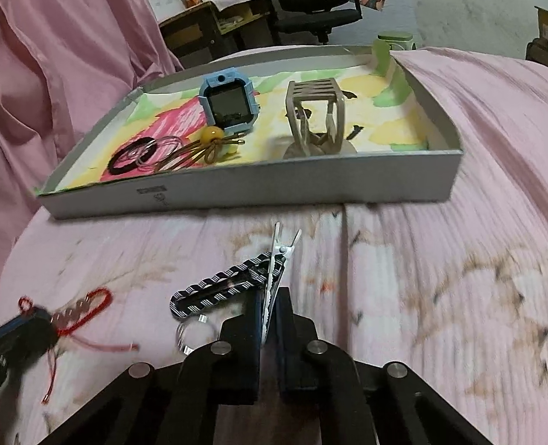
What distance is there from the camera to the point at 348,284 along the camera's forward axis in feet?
0.361

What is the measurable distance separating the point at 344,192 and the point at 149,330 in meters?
0.120

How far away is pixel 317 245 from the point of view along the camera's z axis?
0.421 ft

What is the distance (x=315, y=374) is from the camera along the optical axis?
69mm

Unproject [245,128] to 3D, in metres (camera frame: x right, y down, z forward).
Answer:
(-0.022, -0.075, 0.201)

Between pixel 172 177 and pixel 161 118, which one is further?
pixel 161 118

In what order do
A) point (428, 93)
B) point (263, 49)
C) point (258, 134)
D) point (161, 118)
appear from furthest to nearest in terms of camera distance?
point (263, 49) > point (161, 118) > point (258, 134) > point (428, 93)

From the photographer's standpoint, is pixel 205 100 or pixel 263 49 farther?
pixel 263 49

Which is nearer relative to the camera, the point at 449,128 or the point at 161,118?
the point at 449,128

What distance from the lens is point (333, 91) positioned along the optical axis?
0.124 m

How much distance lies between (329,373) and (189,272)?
89mm

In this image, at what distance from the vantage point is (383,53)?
0.228 m

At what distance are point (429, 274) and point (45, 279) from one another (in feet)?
0.780

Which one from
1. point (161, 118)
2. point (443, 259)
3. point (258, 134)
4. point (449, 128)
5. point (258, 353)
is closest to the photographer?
point (258, 353)

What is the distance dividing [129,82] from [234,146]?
2.602 ft

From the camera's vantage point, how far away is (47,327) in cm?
9.5

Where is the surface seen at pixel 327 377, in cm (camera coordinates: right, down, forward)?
(1.6, 4.4, 6.5)

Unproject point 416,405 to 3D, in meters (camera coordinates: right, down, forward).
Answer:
(0.041, 0.051, 0.053)

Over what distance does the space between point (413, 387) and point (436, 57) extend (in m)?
0.480

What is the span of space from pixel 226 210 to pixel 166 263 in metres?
0.048

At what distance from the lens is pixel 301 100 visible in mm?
125

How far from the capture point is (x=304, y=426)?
2.89 inches

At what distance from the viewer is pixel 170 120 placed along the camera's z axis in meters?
0.264
